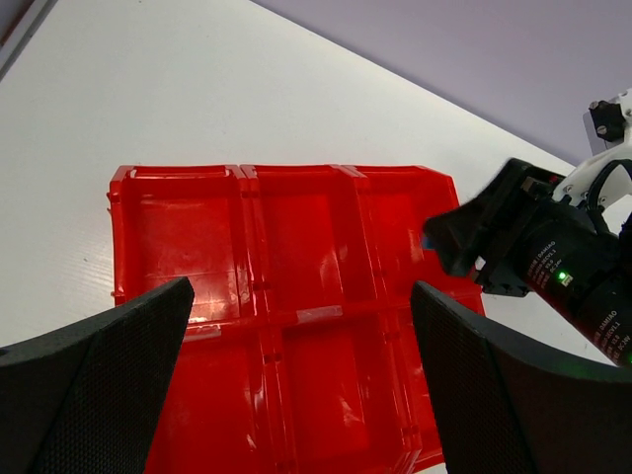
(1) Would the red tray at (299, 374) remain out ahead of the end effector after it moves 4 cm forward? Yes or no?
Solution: Yes.
